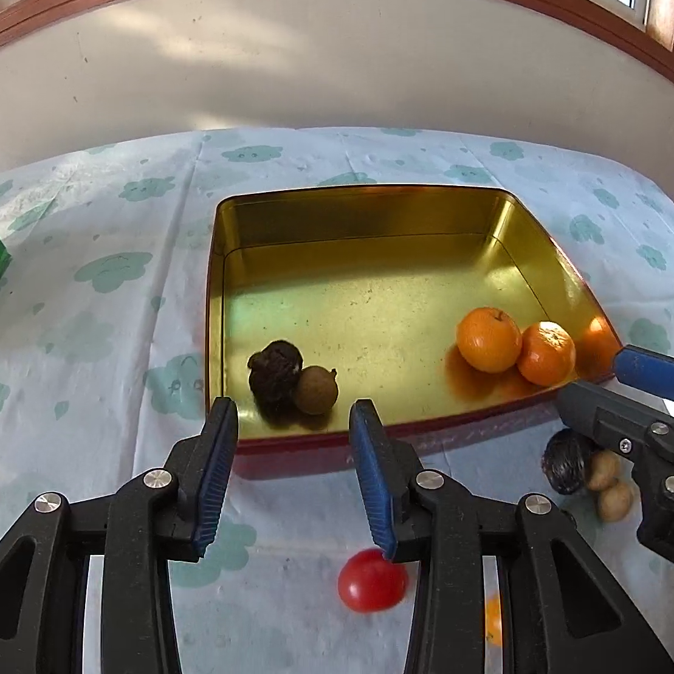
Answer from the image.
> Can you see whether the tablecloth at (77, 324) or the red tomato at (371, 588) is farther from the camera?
The tablecloth is more distant.
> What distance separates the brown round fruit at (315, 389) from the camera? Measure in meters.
That's 0.187m.
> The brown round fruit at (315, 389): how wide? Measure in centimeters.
Just about 2.2cm.
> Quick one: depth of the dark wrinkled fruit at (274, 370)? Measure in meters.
I'd say 0.182m.
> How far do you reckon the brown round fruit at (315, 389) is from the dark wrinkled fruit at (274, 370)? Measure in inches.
It comes to 0.9in.
